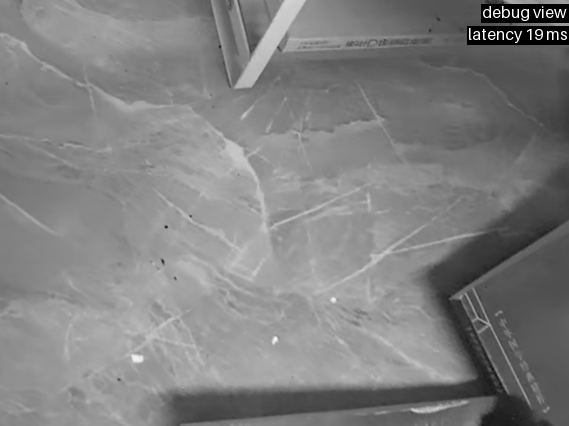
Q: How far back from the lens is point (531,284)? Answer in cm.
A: About 35.6 centimeters
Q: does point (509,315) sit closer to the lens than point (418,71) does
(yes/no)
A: Yes
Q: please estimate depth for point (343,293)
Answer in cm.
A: About 33.8 centimeters
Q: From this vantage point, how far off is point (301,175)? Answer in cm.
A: About 34.7 centimeters
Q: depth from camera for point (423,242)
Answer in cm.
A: About 36.8 centimeters
